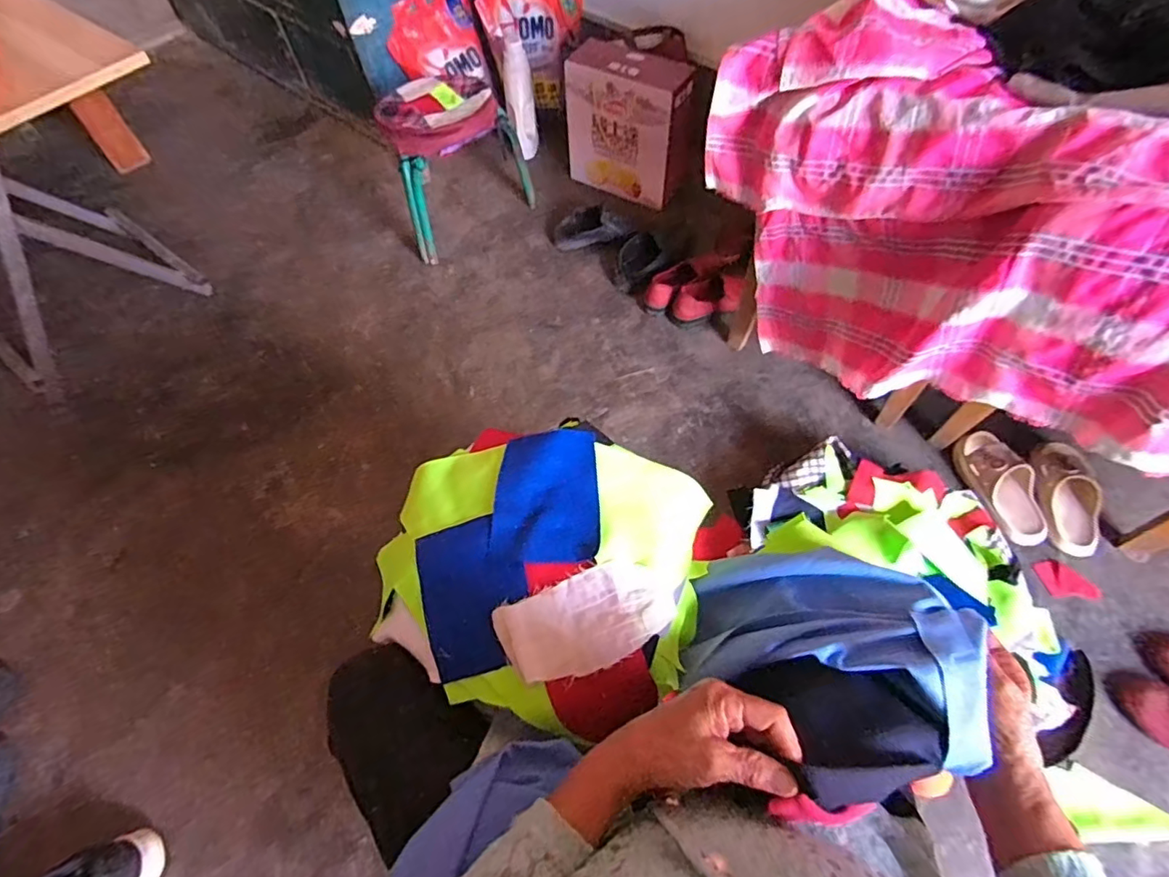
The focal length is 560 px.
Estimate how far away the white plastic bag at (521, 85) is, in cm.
151.8
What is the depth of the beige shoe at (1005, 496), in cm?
104.4
